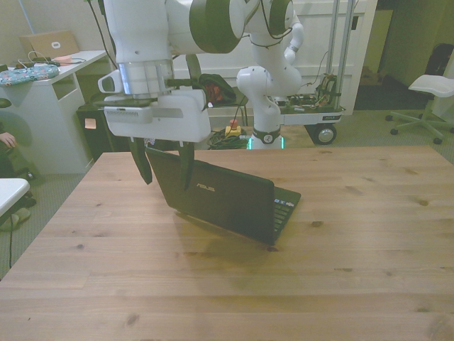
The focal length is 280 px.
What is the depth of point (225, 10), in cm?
39.8
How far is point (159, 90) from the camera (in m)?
0.418
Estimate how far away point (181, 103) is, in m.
0.414
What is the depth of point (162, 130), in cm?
45.0
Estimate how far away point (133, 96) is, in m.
0.434
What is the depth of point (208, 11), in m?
0.394
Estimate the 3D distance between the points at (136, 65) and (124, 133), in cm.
13.8
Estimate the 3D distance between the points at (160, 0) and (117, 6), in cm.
6.1
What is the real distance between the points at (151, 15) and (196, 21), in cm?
6.5
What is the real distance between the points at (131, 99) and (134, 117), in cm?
3.5
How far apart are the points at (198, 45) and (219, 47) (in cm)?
3.6
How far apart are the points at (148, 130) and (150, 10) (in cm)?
17.6
